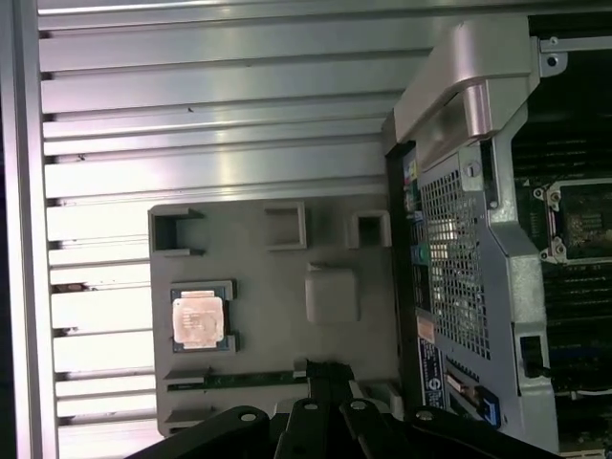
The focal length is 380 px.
**What is the true 3D distance from the point at column 578, row 108 to the point at column 266, row 233? (Unit: millimeters)**
roughly 284 millimeters

**What distance is there between the point at column 258, row 146 and the cpu at column 198, row 318? (Unit: millimeters)**
Approximately 163 millimeters.

**Please give distance of the point at column 579, row 363 from the point at column 376, row 285. (Unit: millimeters)**
Estimated: 175 millimeters.

**So how far away from us is the cpu at column 198, row 318 in this picture? (Unit: millimeters)**
It's roughly 323 millimeters from the lens.

**Please compute the straight-line distance between the point at column 119, row 251 and the point at column 139, row 22. (Unit: millimeters)**
roughly 217 millimeters

**what depth is the point at column 258, row 146 at
(Unit: millimeters)**
The camera is 351 millimeters from the point at column 258, row 146.

